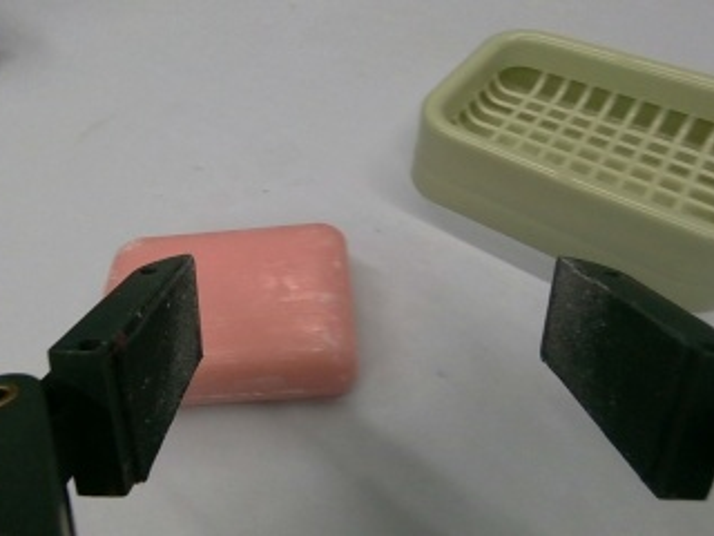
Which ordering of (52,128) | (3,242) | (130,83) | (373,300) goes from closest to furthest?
(373,300) < (3,242) < (52,128) < (130,83)

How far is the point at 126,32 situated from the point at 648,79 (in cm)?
29.0

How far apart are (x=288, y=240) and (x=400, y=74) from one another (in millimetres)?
144

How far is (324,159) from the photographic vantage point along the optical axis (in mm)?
218

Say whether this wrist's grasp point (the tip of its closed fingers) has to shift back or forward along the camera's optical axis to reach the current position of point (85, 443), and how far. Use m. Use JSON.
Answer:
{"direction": "back", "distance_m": 0.048}

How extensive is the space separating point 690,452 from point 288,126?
205mm

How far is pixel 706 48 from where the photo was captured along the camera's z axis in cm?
26.0

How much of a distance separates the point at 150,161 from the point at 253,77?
0.256ft

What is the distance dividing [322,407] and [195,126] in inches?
6.29

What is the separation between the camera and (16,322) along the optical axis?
0.170 meters

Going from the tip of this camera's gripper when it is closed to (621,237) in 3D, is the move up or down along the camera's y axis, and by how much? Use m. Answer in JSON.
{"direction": "up", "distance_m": 0.018}

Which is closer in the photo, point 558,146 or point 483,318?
point 483,318

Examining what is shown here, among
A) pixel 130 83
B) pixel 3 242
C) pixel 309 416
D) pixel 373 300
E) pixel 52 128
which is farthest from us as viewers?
pixel 130 83

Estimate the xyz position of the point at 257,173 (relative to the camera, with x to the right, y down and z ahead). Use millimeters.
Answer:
(-44, -42, 214)

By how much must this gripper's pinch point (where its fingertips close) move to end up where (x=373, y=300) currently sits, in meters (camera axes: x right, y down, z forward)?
(0.003, 0.003, 0.060)

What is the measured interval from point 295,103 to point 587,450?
0.196 m

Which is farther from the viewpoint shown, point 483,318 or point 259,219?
point 259,219

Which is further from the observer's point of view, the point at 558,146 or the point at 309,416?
the point at 558,146

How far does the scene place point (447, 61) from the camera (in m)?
0.262

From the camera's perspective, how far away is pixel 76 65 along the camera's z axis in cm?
27.7

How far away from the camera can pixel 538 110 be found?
0.697 ft

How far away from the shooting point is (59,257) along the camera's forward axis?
188 millimetres

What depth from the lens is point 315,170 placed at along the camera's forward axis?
213mm

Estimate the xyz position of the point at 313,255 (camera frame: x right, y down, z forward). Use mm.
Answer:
(-14, -4, 151)

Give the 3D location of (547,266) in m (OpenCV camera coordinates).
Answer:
(0.069, 0.000, 0.179)

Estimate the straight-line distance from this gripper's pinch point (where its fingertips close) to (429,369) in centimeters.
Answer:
5.4

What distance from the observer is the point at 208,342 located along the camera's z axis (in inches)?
5.34
